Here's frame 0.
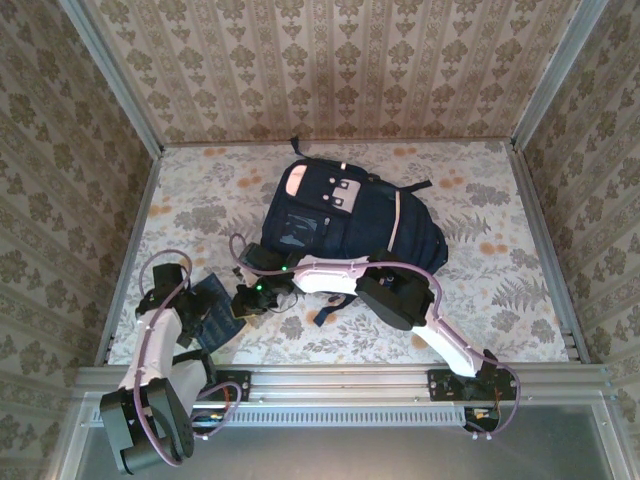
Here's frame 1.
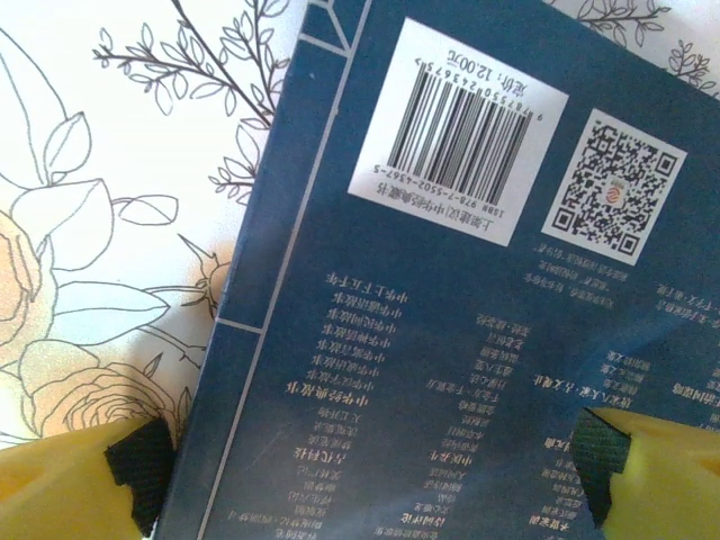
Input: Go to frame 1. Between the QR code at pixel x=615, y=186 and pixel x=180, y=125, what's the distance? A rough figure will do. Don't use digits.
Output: Eighty-nine millimetres
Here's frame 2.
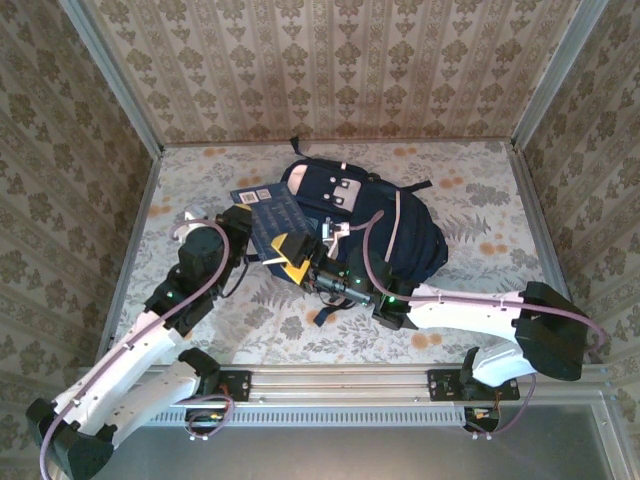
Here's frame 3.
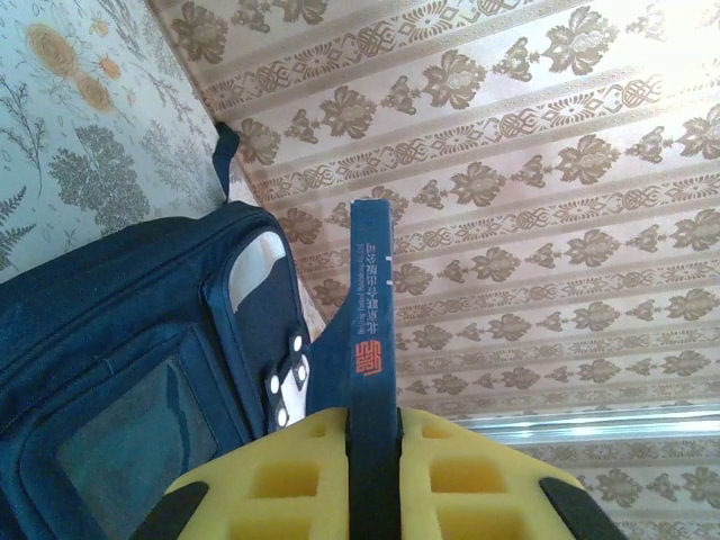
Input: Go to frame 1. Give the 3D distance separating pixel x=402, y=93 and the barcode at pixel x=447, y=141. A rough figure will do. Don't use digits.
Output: Thirteen millimetres
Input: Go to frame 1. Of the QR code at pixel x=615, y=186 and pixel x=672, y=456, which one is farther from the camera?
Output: The QR code at pixel x=615, y=186
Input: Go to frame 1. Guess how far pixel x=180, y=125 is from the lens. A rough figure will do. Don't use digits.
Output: Seventy-seven millimetres
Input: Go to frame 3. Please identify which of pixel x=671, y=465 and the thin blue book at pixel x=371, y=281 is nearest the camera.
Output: The thin blue book at pixel x=371, y=281
